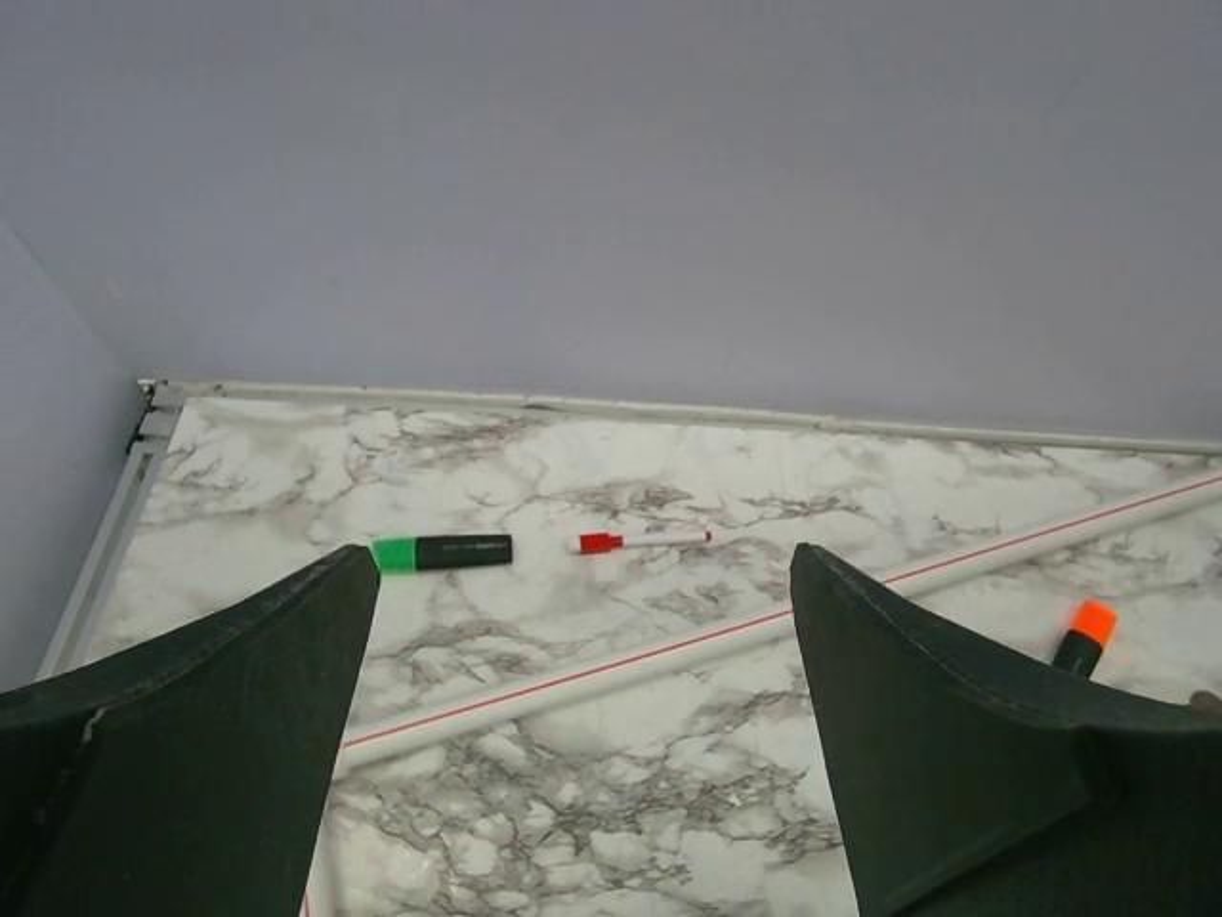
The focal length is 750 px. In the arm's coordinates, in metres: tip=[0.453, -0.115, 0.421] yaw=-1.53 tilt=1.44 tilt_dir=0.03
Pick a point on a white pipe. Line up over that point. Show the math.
White pipe: at (392, 736)
Where the gripper would land: (561, 828)
Gap right in the image ≈ -0.115 m
Gap up in the image ≈ 0.053 m
Image right, in the arm's axes = (cos(yaw), sin(yaw)) = (cos(-1.53), sin(-1.53)) = (0.041, -0.999)
Image up, in the arm's axes = (-sin(yaw), cos(yaw)) = (0.999, 0.041)
Move = gap right · image right + gap up · image up = -0.115 · (0.041, -0.999) + 0.053 · (0.999, 0.041) = (0.048, 0.117) m
Target = tip + move = (0.453, -0.115) + (0.048, 0.117) = (0.501, 0.002) m
Distance to move = √(0.048² + 0.117²) = 0.126 m
Lined up before moving (within 0.02 m)? 0.126 ≥ 0.02, so no
